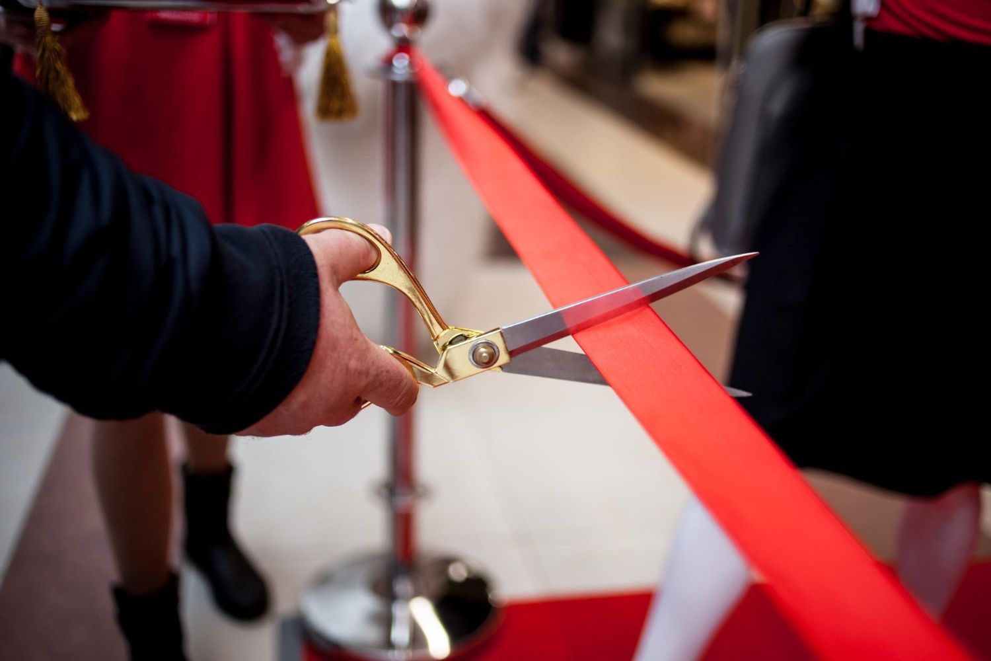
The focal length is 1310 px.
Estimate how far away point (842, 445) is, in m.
0.834
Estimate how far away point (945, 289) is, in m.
0.803
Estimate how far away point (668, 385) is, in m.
0.582
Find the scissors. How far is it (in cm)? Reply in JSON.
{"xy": [523, 332], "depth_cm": 61.7}
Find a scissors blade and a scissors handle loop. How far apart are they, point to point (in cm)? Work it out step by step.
Scissors blade: at (610, 305), depth ≈ 61.6 cm
Scissors handle loop: at (392, 273), depth ≈ 62.4 cm
Difference across the image ≈ 10.4 cm
Depth difference = 62.4 − 61.6 = 0.8 cm
Distance = √(difference across the image² + depth difference²) = √(10.4² + 0.8²) = 10.4 cm
